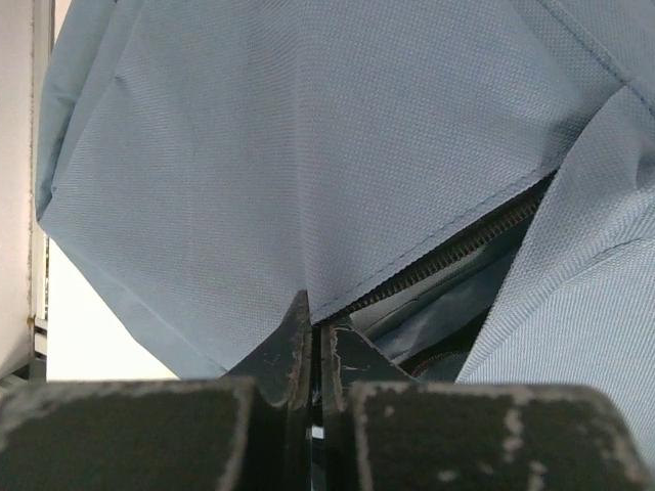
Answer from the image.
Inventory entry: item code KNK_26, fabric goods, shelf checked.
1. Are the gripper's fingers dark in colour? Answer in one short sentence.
Yes, the gripper's fingers are dark.
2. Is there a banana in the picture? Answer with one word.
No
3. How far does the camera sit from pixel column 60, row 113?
264 mm
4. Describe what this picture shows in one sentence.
A dark two-fingered gripper is at the edge of a partly open opening in a greyish-blue fabric item, with dark zipper teeth showing along it.
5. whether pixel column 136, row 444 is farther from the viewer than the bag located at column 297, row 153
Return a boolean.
False
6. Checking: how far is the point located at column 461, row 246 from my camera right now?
144 mm
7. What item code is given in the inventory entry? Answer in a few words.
KNK_26
